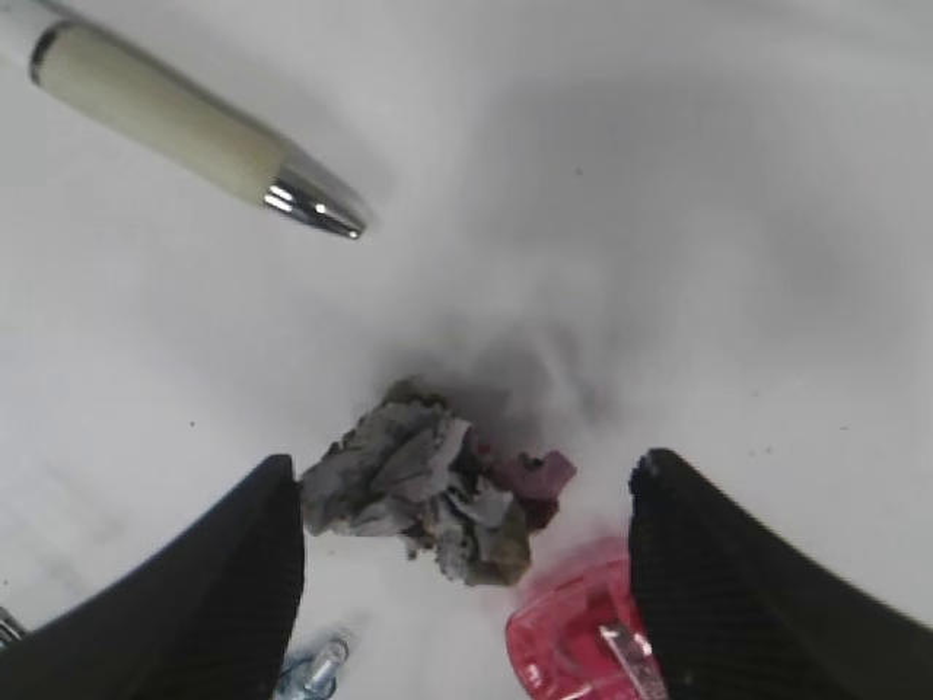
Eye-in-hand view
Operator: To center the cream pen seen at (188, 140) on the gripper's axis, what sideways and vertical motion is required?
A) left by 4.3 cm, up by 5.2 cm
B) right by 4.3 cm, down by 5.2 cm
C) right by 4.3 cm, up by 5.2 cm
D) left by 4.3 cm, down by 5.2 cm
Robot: A
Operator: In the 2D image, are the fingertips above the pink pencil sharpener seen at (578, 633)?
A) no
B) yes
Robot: B
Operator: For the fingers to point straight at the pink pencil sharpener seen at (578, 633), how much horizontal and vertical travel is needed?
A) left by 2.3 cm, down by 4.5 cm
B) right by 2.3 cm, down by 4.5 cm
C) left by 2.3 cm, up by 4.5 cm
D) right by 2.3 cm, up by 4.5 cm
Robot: B
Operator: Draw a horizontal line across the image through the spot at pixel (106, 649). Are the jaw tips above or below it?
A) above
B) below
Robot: A
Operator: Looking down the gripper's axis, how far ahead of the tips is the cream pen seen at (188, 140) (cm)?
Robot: 1.8 cm
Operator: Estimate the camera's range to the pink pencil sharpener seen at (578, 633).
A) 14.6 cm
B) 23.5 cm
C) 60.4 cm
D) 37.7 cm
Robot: A
